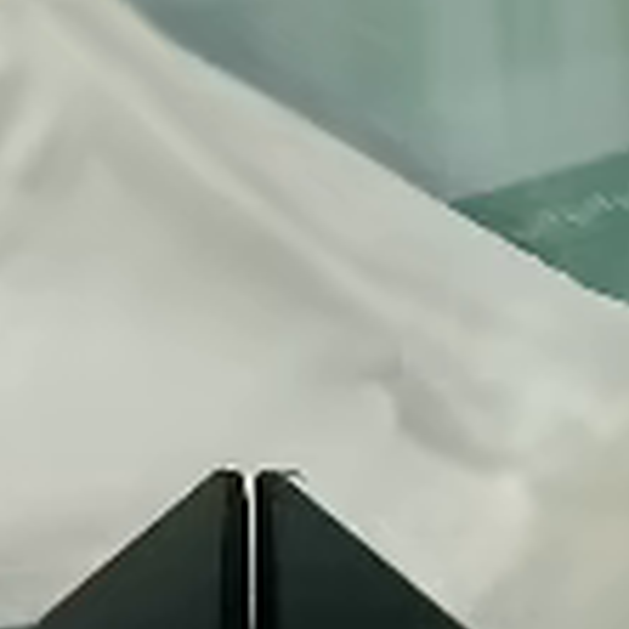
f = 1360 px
From the lens, the spot at pixel x=25, y=59 is about 0.360 meters away.
Seen from the camera, the spot at pixel x=36, y=42 lies at a depth of 0.361 meters.
Measured point to point, the spot at pixel x=569, y=518 and the spot at pixel x=25, y=59 are 0.322 meters apart.
The scene depth at the spot at pixel x=569, y=518 is 0.575 meters.
The estimated distance from the spot at pixel x=36, y=42 to the spot at pixel x=546, y=269 is 0.249 meters.
The estimated distance from the spot at pixel x=320, y=167 to the spot at pixel x=552, y=150 is 0.128 meters.
The spot at pixel x=320, y=167 sits 0.445 meters from the camera.
